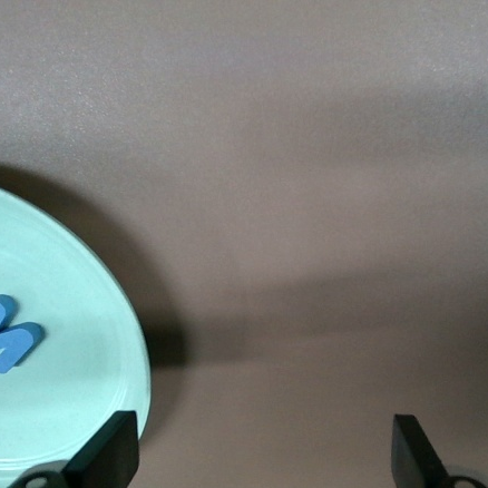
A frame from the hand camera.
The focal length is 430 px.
Input: distance from fingertips to the pale mint green plate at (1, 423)?
Output: ~182 mm
